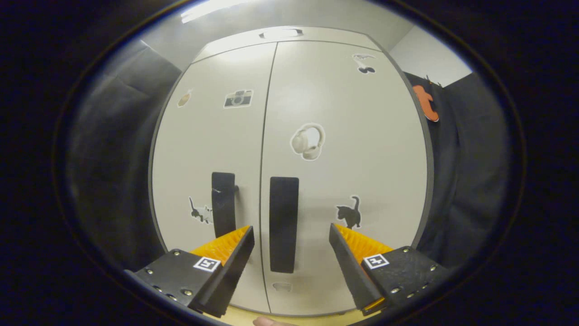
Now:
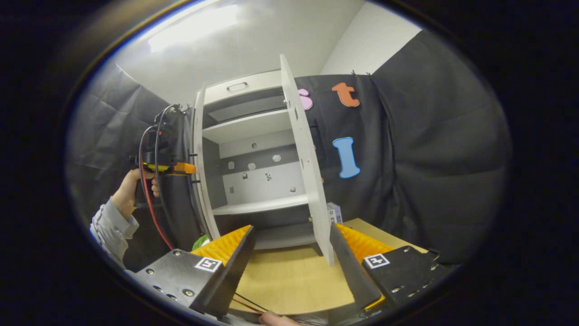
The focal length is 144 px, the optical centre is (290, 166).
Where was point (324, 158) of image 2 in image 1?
hidden
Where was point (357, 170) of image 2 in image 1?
hidden
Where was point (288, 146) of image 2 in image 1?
hidden
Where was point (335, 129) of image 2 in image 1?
hidden
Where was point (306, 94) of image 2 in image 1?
hidden
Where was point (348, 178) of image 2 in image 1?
hidden
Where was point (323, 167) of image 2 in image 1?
hidden
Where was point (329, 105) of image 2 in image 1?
hidden
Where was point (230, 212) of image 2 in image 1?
hidden
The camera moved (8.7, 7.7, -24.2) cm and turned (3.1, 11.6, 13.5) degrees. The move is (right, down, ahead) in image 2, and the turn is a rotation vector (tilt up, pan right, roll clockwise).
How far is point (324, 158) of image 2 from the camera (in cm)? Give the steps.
In image 1: hidden, so can't triangulate
Estimated depth ≈ 72.9 cm
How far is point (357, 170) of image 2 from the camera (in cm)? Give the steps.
In image 1: hidden, so can't triangulate
Estimated depth ≈ 72.2 cm
